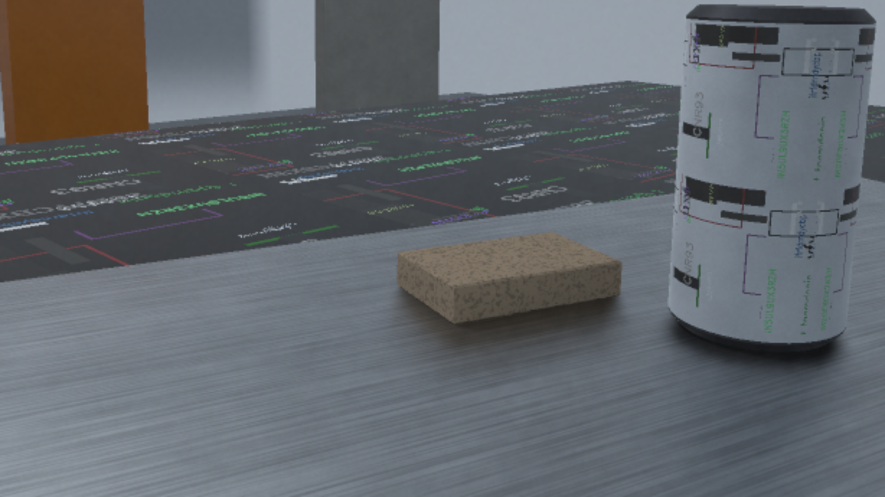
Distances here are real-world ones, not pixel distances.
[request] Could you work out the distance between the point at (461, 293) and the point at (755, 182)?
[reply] approximately 115 millimeters
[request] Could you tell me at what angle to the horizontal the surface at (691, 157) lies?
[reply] approximately 90°
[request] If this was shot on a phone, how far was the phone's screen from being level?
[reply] approximately 74°
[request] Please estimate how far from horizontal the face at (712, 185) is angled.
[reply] approximately 90°
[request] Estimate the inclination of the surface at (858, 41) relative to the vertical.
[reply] approximately 0°
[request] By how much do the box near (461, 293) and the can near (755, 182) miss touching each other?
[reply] approximately 23 millimeters
